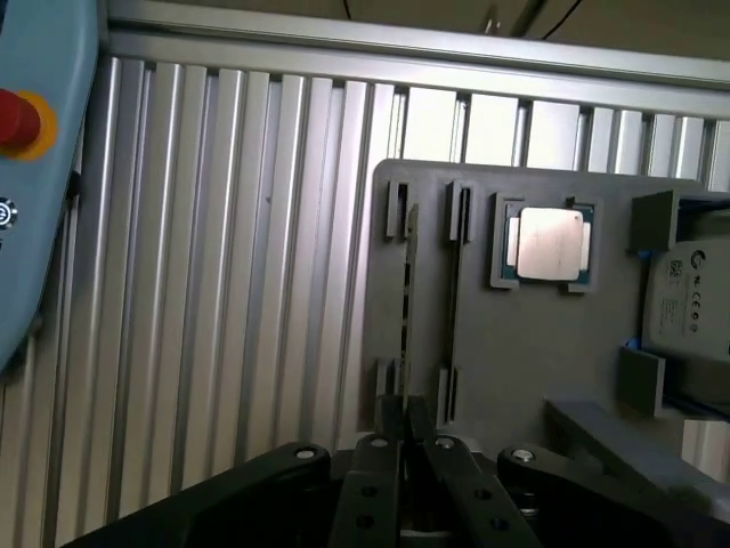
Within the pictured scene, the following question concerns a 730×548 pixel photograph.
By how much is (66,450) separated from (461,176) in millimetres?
303

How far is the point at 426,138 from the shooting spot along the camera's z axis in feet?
0.93

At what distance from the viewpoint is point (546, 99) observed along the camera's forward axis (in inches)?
11.22

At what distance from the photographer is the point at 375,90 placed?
0.927 feet

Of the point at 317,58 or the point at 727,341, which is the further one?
the point at 317,58

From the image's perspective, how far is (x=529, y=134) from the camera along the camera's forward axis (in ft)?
0.93

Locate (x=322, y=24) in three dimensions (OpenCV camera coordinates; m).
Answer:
(-0.026, -0.160, 0.280)

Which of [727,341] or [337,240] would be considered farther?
[337,240]

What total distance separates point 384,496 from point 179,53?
0.968ft

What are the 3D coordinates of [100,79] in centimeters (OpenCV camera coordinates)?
(-16.6, -12.6, 27.9)

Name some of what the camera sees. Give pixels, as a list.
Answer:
- ram (412, 297)

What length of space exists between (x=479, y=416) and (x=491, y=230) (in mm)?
115

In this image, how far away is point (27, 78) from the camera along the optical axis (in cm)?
23.5

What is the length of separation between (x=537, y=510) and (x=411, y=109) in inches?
9.58

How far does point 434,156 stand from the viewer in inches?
11.11

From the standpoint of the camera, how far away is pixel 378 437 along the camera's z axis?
0.376ft

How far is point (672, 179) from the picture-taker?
27.6 centimetres
